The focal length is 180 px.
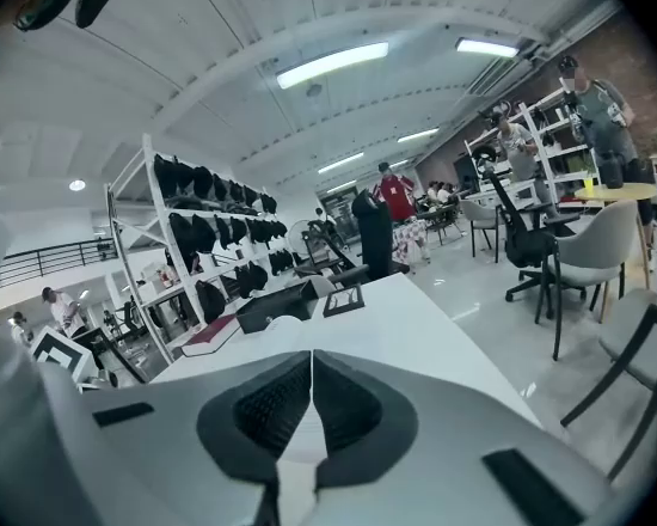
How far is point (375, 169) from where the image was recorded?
13.613 feet

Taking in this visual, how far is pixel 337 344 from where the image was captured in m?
0.331

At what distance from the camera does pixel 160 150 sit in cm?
156.6

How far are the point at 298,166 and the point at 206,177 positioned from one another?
3.311 meters

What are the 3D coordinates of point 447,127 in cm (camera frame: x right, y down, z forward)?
(303.6, -335.3, 350.0)

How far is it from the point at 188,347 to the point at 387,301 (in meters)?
0.623

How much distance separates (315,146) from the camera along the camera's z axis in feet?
11.452

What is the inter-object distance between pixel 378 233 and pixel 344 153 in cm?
395.7

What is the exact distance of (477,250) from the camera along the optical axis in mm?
2137

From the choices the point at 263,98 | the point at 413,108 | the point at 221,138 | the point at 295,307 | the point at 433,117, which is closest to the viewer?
the point at 295,307

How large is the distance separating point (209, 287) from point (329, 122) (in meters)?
3.362

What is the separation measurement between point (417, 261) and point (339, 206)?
2.521 m

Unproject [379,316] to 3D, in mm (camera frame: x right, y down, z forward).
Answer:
(110, 114, 375)

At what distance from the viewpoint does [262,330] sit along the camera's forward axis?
50.4 centimetres

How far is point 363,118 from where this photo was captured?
9.816ft

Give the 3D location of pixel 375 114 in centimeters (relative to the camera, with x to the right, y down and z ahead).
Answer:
(97.7, -289.0, 292.2)

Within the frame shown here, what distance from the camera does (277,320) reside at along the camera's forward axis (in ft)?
1.300

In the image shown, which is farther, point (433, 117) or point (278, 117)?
point (433, 117)

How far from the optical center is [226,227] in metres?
1.175

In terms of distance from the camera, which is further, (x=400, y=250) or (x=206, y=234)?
(x=400, y=250)

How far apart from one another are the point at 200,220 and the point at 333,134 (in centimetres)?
343.9

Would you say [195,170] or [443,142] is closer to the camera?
[195,170]

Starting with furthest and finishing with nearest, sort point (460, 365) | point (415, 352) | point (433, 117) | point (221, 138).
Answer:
point (433, 117), point (221, 138), point (415, 352), point (460, 365)
